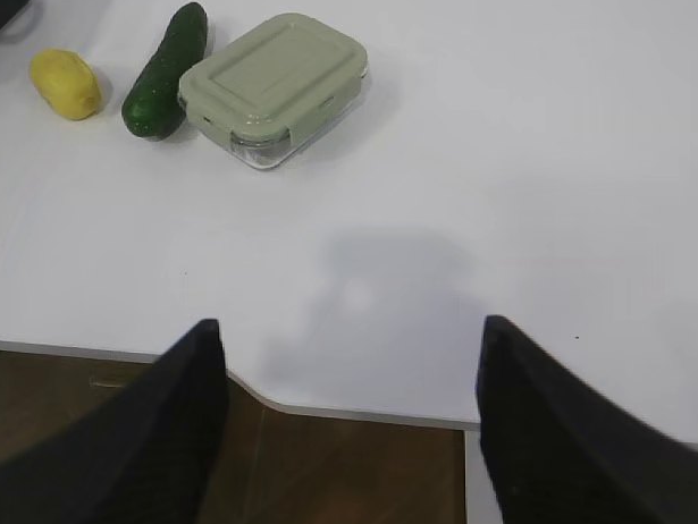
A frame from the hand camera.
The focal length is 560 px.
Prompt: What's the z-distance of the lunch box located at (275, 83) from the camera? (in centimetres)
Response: 41.7 cm

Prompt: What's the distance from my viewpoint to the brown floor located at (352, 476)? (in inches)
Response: 42.8 in

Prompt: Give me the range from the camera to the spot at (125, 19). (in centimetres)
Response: 55.6 cm

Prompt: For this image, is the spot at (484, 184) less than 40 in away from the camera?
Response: Yes

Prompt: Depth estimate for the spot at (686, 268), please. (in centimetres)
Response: 40.4 cm

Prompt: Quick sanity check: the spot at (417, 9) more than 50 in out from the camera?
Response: No

